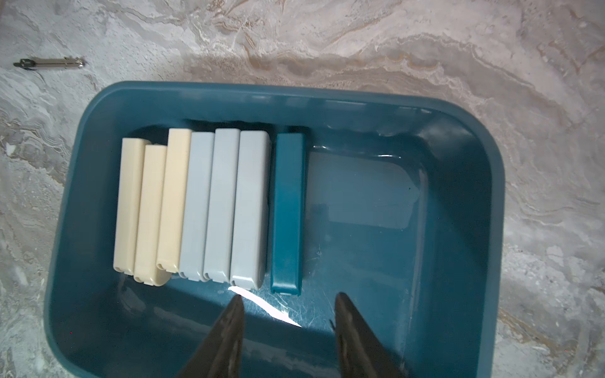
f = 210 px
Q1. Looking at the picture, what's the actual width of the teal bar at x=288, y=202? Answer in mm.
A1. approx. 27 millimetres

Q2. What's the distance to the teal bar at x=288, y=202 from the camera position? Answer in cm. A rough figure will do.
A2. approx. 19 centimetres

